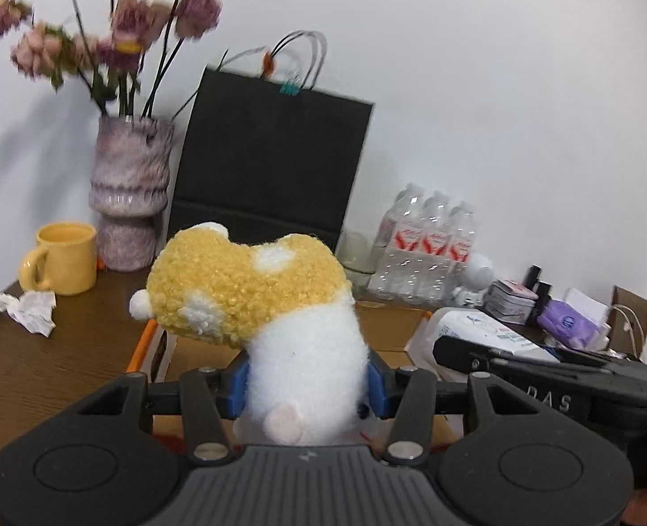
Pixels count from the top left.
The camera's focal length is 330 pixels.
1. Determine the distance from pixel (x=221, y=39) to pixel (x=339, y=325). (Unit: millimeters)
553
2. Between pixel (x=84, y=408) and pixel (x=449, y=290), which is at greater depth?
pixel (x=449, y=290)
3. camera to pixel (x=138, y=46) distance pls
(Unit: millimeters)
281
4. Is pixel (x=221, y=14) farther from the camera than pixel (x=339, y=325), or is it the other way around?
pixel (x=221, y=14)
5. Give the depth of pixel (x=221, y=39) relative to the camera. (Unit: millimeters)
455
